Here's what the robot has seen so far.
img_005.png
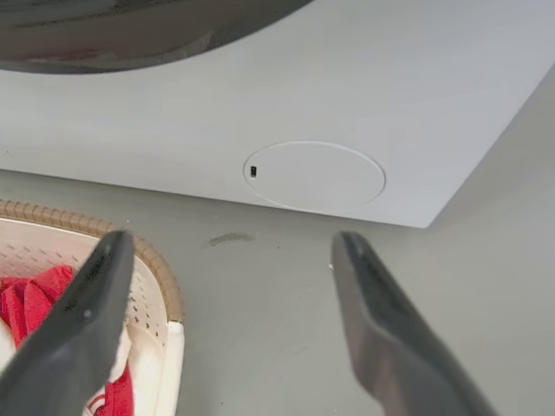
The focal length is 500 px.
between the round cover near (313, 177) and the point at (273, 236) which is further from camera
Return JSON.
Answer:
{"estimate": "point at (273, 236)"}
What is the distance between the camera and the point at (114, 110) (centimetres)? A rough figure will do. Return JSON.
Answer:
{"estimate_cm": 37}
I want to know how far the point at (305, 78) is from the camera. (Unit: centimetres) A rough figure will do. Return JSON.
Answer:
{"estimate_cm": 32}
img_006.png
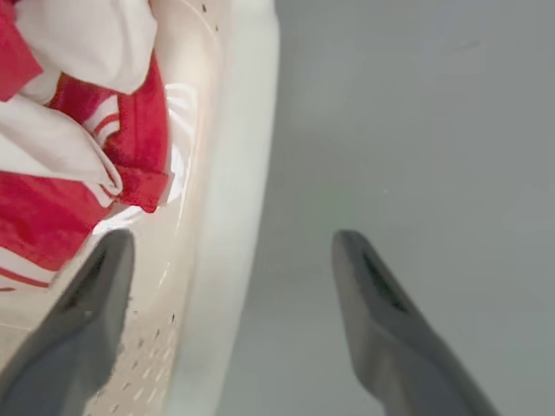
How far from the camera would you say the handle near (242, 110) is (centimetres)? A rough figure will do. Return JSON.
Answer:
{"estimate_cm": 12}
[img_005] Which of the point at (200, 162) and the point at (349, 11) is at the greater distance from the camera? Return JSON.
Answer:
{"estimate": "point at (200, 162)"}
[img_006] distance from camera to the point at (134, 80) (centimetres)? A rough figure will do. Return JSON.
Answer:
{"estimate_cm": 23}
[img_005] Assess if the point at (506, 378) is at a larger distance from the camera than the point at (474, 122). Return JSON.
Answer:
{"estimate": true}
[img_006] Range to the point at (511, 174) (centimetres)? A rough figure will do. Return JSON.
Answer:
{"estimate_cm": 25}
